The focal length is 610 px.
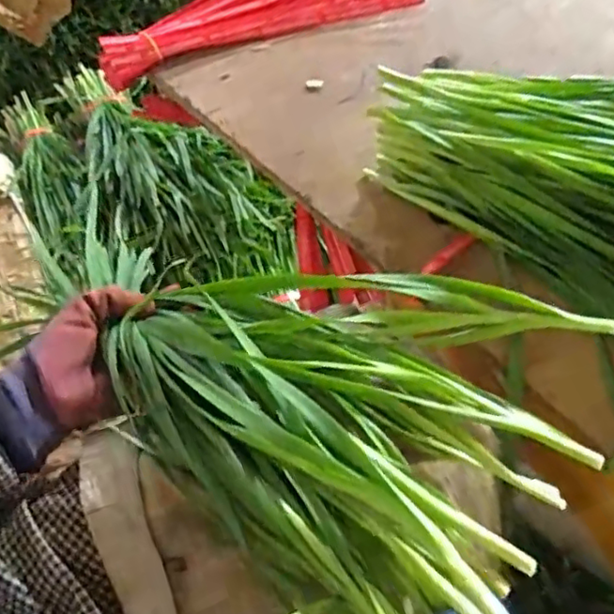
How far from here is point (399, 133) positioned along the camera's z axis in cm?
45.4

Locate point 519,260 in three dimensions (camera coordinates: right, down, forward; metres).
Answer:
(0.153, -0.033, 0.451)

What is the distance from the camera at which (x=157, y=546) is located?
0.363 m

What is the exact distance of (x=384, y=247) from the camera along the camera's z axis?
48.9 centimetres

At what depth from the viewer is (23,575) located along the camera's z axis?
362 mm

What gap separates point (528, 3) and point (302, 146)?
0.938ft

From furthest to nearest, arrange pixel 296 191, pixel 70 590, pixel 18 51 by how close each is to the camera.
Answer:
pixel 18 51
pixel 296 191
pixel 70 590

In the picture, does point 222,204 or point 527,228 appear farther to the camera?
point 222,204

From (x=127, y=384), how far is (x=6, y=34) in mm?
942

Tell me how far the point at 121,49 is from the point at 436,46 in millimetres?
308

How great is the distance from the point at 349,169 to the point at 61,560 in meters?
0.369

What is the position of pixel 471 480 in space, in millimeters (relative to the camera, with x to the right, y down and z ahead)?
(102, 107, 381)

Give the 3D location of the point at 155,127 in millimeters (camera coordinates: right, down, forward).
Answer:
(-217, -256, 876)

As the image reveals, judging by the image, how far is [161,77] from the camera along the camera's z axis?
2.051 ft

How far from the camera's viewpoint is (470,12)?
0.632 metres

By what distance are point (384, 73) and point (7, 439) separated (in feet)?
1.195

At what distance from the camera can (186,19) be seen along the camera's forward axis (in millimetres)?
627

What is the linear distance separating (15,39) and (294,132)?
0.772m

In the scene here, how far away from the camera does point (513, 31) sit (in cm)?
61.1

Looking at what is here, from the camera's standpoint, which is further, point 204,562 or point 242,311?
point 242,311

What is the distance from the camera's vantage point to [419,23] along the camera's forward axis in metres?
0.635

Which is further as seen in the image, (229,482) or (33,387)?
(33,387)

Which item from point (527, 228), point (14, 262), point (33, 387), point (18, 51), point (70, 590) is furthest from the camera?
point (18, 51)
